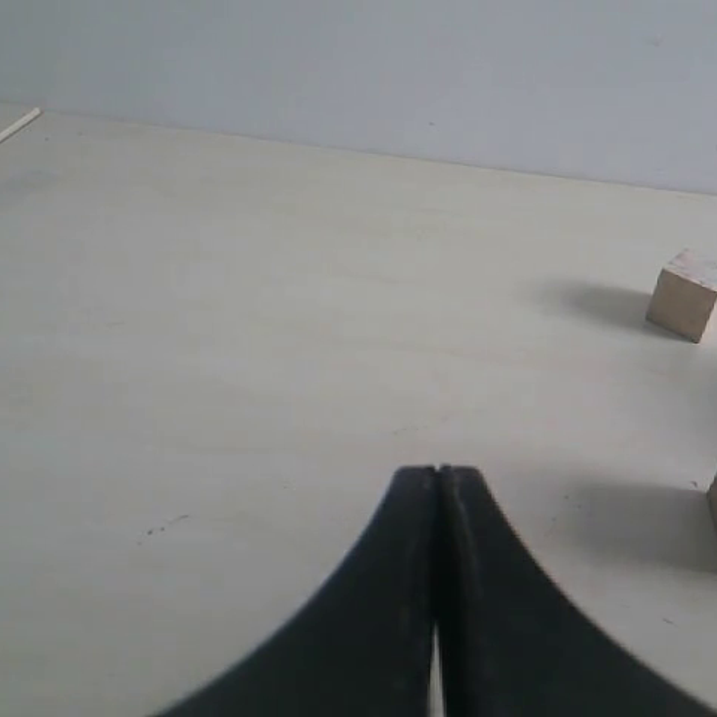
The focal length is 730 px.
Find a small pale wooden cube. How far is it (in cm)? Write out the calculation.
Location: (693, 284)
Edge pixels: (670, 331), (707, 257)
Apparent size = √((707 - 670)² + (331 - 257)²) = 83 px
Real size ≈ 5.3 cm
Distance = focal length · real size / apparent size = 730 · 5.3 / 83 = 46.6 cm
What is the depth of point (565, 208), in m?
0.620
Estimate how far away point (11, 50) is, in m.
0.644
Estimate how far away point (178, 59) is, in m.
0.637
